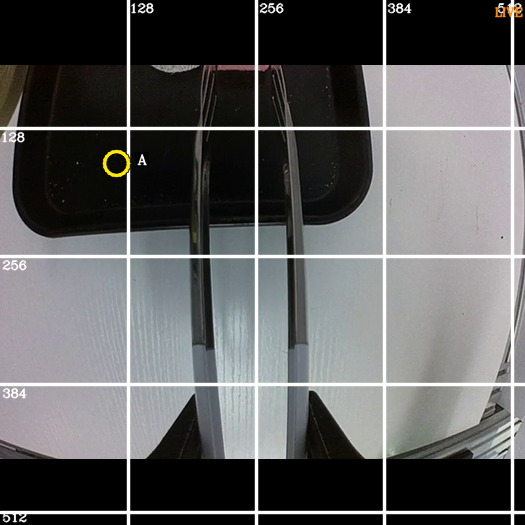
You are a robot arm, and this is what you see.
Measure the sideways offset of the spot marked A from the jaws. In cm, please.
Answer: 9.3cm to the left
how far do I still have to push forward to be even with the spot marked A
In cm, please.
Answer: approx. 11.9cm
